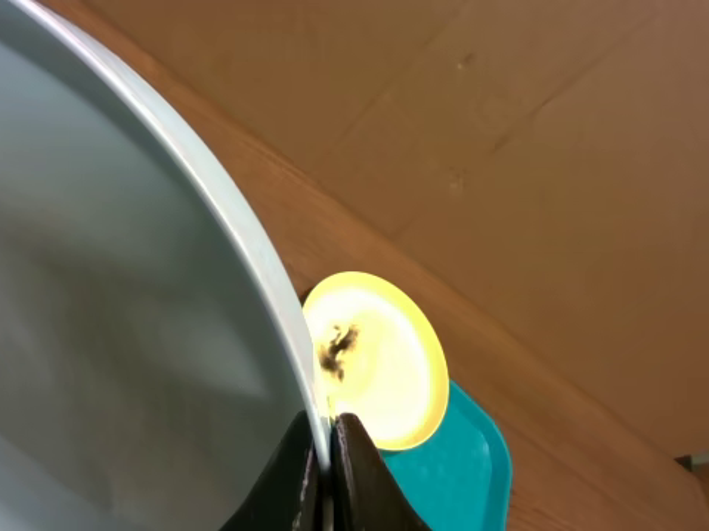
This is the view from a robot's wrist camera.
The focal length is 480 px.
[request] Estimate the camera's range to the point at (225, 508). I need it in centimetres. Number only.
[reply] 12.2
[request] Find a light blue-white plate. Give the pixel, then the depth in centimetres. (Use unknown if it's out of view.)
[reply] (49, 295), 11.5 centimetres
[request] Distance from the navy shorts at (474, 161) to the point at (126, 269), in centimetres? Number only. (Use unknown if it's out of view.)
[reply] unknown
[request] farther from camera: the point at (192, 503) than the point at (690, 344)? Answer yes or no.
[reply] no
